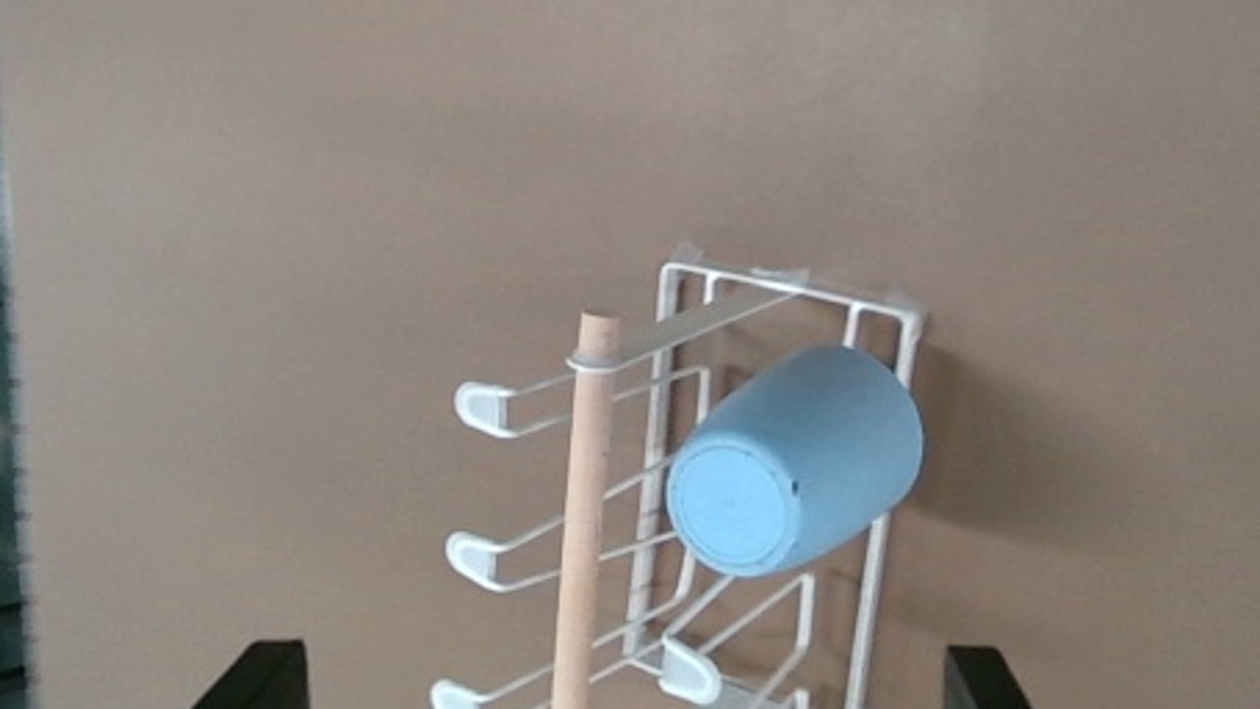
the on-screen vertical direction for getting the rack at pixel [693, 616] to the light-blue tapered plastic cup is up
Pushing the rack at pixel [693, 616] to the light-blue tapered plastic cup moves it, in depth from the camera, closer
